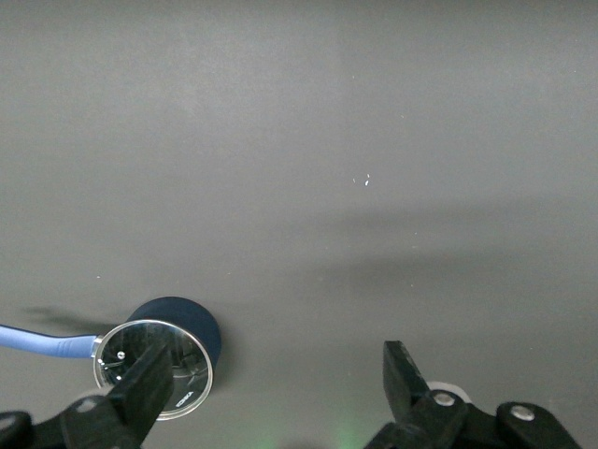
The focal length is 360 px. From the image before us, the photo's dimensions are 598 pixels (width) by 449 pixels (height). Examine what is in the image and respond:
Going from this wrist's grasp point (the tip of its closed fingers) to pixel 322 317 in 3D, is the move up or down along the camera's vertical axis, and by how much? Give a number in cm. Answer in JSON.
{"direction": "down", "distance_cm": 8.3}

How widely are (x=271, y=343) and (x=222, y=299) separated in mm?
111

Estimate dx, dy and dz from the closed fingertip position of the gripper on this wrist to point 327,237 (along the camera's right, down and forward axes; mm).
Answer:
(49, -49, 392)

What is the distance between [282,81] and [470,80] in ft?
0.851

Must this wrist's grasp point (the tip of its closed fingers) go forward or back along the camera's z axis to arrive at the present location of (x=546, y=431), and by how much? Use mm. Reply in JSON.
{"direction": "back", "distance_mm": 74}

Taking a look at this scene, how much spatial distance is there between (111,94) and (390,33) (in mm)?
390

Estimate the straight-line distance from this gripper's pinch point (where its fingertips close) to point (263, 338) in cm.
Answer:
45.8

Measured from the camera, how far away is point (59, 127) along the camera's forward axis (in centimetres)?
51.2

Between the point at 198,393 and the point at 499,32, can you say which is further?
the point at 198,393

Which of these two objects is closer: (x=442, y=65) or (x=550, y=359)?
(x=442, y=65)

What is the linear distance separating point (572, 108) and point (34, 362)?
0.932 meters

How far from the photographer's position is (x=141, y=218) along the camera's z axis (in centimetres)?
54.8

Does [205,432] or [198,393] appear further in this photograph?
[205,432]

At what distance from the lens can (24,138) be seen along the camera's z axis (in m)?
0.516

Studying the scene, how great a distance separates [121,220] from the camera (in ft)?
1.799

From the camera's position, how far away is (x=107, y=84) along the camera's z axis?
49.7 centimetres

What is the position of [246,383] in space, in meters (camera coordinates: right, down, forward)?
(-0.097, 0.268, 0.627)

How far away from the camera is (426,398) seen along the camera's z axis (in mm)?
109

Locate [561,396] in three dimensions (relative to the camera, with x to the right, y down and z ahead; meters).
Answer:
(0.457, 0.296, 0.633)

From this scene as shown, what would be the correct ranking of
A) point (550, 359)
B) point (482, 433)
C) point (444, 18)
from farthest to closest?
point (550, 359) → point (444, 18) → point (482, 433)

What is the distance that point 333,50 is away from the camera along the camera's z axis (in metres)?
0.486

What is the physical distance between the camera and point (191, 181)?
0.533 metres

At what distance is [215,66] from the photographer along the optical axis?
0.491 metres

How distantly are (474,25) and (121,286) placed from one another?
0.642 metres

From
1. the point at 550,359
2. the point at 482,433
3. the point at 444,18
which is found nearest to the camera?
the point at 482,433

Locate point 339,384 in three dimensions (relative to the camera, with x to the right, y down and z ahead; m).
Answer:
(0.065, 0.272, 0.627)

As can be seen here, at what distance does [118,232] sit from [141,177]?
9.6cm
